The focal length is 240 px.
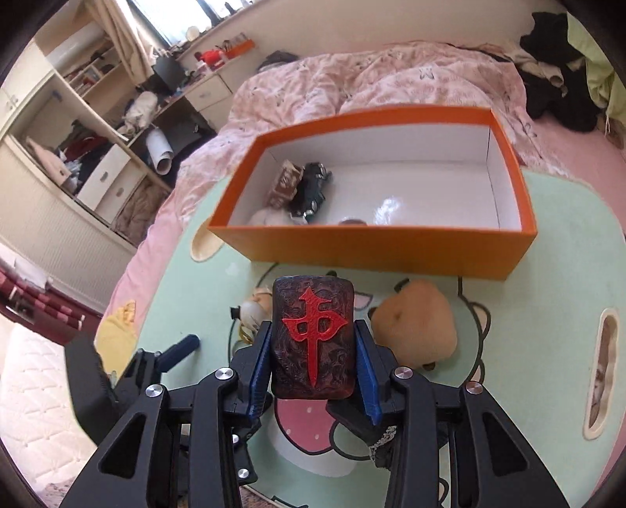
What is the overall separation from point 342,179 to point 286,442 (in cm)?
25.1

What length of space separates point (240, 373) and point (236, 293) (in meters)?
0.17

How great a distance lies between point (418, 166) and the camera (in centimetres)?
20.6

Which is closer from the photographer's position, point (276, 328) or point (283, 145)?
point (276, 328)

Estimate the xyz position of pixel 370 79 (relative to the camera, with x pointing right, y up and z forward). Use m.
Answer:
(0.197, 0.644, 0.634)

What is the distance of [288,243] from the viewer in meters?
0.18

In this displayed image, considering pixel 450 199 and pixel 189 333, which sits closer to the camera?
pixel 450 199

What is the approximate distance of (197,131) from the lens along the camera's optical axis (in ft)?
4.56

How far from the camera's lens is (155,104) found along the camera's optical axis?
1233 mm

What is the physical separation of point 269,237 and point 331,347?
10.3 cm

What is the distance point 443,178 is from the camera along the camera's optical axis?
0.19m

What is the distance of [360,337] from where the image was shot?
3.98 inches

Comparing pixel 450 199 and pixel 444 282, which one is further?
pixel 450 199

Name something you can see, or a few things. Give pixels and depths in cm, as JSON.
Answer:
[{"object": "dark mahjong tile", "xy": [313, 336], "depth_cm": 9.9}, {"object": "pink quilt", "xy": [352, 86], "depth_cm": 67.1}, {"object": "tan plush", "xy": [415, 324], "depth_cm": 12.8}, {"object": "orange box", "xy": [376, 250], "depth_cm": 15.2}, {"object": "small brown pack", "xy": [286, 184], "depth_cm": 21.7}, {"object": "toy car", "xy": [313, 190], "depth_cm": 21.8}]

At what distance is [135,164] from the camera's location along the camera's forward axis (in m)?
1.35

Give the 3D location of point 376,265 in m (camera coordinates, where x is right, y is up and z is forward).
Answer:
(0.047, 0.000, 0.177)

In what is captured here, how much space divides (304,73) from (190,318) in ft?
2.92

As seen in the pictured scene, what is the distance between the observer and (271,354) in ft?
0.33
